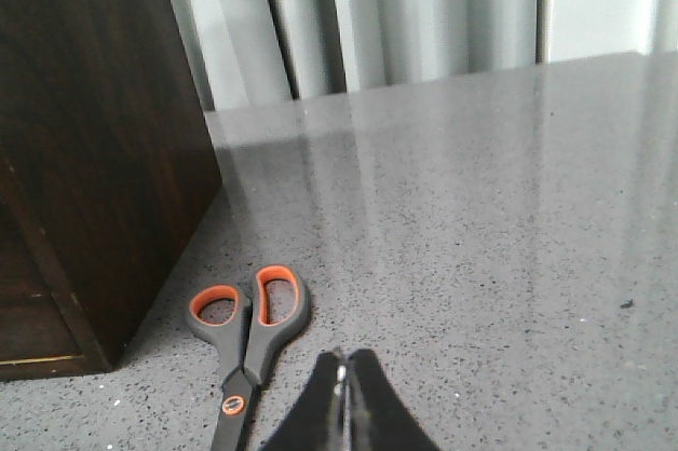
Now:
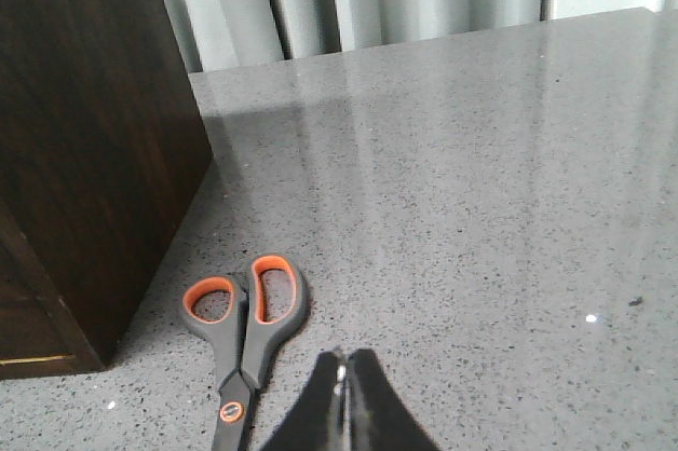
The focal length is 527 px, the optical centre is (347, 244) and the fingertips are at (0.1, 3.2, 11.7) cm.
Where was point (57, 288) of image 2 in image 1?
[71, 285]
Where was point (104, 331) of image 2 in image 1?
[112, 331]
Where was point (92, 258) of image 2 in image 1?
[104, 261]
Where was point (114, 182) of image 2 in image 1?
[129, 194]
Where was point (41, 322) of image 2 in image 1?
[54, 319]
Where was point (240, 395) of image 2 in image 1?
[242, 390]
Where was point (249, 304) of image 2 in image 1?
[253, 310]
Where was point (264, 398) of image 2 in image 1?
[265, 395]
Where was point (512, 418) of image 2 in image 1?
[506, 410]
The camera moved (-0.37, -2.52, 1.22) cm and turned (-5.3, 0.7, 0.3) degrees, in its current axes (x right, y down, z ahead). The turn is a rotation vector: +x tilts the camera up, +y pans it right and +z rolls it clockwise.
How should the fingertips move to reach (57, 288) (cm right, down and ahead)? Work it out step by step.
In image 1: (71, 285)
Lens distortion: small
Without the rotation = (71, 285) rotated by (5.3, -0.7, -0.3) degrees = (64, 238)
Disparity in y = 238 − 288 = -50 px
Pixels from centre = 238 − 244 = -6 px
Depth = (focal length × move down − pixels from centre × move ahead) / disparity = (527 × (-2.52) − (-6) × 1.22) / (-50) = (-1328.04 − (-7.32)) / (-50) = -1320.72 / (-50) = 26.4 cm
Right of the camera ≈ -14.3 cm
Down from the camera ≈ 2.2 cm
Offset = (right, down, depth) − fingertips = (-14.3, 2.2, 26.4) − (0.1, 3.2, 11.7) = (-14.4, -1.0, 14.7) cm
Would the fingertips close on that exact spot? no
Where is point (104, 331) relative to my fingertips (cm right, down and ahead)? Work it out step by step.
In image 1: (112, 331)
Lens distortion: small
Without the rotation = (112, 331) rotated by (5.3, -0.7, -0.3) degrees = (107, 283)
Disparity in y = 283 − 331 = -48 px
Pixels from centre = 283 − 244 = 39 px
Depth = (focal length × move down − pixels from centre × move ahead) / disparity = (527 × (-2.52) − 39 × 1.22) / (-48) = (-1328.04 − 47.58) / (-48) = -1375.62 / (-48) = 28.7 cm
Right of the camera = (x − centre x) × depth / focal length = (104 − 347) × 28.7 / 527 = -13.2 cm
Down from the camera = (y − centre y) × depth / focal length = (331 − 244) × 28.7 / 527 = 4.7 cm
Offset = (right, down, depth) − fingertips = (-13.2, 4.7, 28.7) − (0.1, 3.2, 11.7) = (-13.3, 1.5, 17.0) cm
Would the fingertips close on that exact spot? no
